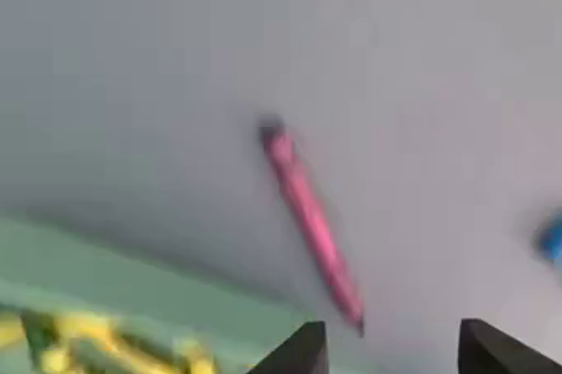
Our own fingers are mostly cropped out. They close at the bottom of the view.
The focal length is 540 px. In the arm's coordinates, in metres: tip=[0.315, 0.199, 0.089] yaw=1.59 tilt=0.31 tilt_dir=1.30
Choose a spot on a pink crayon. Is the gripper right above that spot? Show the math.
Pink crayon: pixel (279, 142)
Spot straight below the gripper: (298, 209)
Gap right in the picture: about -0.006 m
Gap up in the picture: about 0.024 m
Picture right, in the arm's axes = (cos(yaw), sin(yaw)) = (cos(1.59), sin(1.59)) = (-0.019, 1.000)
Picture up, in the arm's axes = (-sin(yaw), cos(yaw)) = (-1.000, -0.019)
Move = gap right * picture right + gap up * picture up = -0.006 * (-0.019, 1.000) + 0.024 * (-1.000, -0.019) = (-0.024, -0.006) m
Goal = tip + move = (0.315, 0.199) + (-0.024, -0.006) = (0.291, 0.193) m
Distance to move = sqrt((-0.024)^2 + (-0.006)^2) = 0.025 m
Lined up (within 0.02 m)? 0.025 >= 0.02, so no
